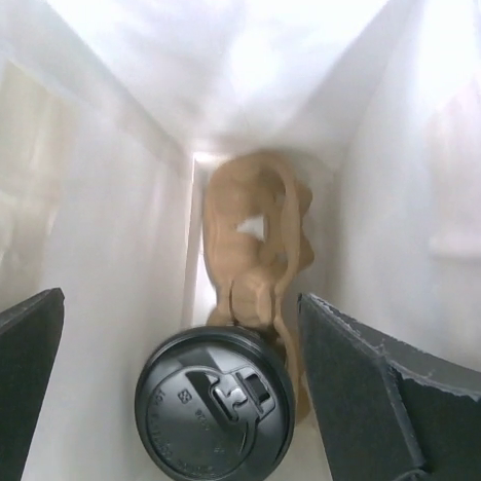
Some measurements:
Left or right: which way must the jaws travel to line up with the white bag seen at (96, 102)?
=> left
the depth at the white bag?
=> 7.2 inches
